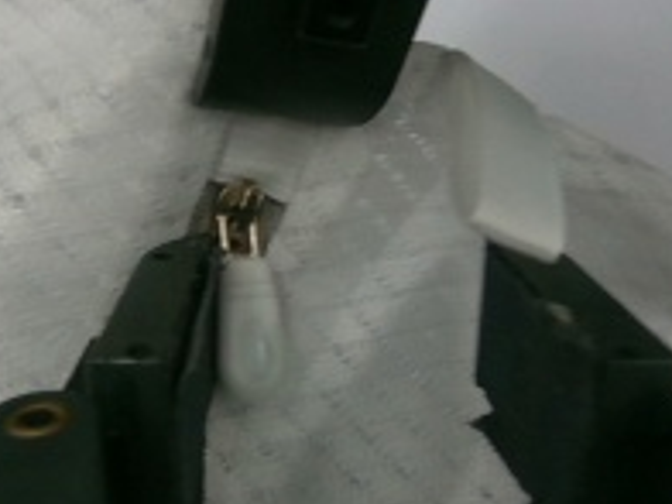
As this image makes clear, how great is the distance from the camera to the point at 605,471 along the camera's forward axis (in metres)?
0.072

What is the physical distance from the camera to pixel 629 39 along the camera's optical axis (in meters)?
0.213

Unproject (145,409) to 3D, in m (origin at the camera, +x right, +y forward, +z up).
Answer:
(-0.018, 0.068, -0.015)

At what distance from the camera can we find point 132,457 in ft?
0.226

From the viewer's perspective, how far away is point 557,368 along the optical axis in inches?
3.02

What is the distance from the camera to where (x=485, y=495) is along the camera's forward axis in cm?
12.6

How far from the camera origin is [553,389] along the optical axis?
0.254ft

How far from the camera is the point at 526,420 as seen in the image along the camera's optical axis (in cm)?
8.3

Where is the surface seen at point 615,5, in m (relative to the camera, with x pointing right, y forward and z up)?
(0.082, 0.222, 0.073)

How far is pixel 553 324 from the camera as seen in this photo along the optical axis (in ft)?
0.255

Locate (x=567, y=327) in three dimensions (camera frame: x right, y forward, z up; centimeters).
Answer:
(2.3, 7.6, -0.8)

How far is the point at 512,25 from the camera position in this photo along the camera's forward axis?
0.215 metres

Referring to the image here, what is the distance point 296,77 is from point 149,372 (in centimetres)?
4.3
